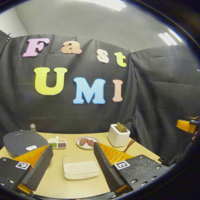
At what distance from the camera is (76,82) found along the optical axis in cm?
99.8

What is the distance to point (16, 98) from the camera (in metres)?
0.680

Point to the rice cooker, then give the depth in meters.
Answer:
(21, 142), 0.298 meters

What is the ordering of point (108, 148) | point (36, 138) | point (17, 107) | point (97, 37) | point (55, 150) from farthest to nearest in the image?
point (97, 37) → point (17, 107) → point (55, 150) → point (36, 138) → point (108, 148)

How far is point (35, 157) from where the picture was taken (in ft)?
0.259

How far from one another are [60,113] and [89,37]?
1.321 m

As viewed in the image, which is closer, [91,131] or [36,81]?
[36,81]

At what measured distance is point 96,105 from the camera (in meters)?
1.125

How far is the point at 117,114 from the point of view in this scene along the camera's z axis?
4.204 feet

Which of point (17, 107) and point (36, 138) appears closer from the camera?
point (36, 138)

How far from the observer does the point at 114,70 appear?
4.006 feet

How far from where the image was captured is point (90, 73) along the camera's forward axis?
42.07 inches

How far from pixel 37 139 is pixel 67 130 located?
2.006 feet

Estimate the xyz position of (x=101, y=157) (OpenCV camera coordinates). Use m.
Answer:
(0.010, 0.100, 0.111)

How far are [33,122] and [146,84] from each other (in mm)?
1588

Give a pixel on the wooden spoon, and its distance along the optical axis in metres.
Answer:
(129, 144), 0.558 metres

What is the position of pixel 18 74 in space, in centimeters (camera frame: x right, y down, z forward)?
(-92.1, -36.3, 66.9)

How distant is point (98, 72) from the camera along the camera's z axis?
43.88 inches

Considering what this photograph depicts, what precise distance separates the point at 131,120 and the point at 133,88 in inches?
20.80
